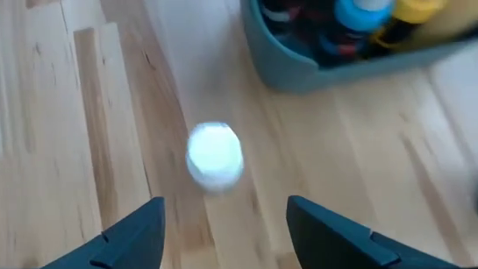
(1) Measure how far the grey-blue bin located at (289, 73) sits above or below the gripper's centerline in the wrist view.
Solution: Jog 4.0 cm up.
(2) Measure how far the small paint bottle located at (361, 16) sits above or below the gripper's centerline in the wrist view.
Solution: Jog 7.8 cm up.
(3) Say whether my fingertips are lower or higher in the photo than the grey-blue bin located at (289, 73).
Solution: The fingertips are lower in the photo.
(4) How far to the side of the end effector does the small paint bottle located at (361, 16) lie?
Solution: About 9.3 cm right, I think.
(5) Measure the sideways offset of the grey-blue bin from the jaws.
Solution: Approximately 5.1 cm right.
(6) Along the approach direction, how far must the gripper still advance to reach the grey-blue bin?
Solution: Looks like 12.2 cm.
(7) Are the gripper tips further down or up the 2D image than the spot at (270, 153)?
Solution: In the 2D image, the gripper tips appear further down.
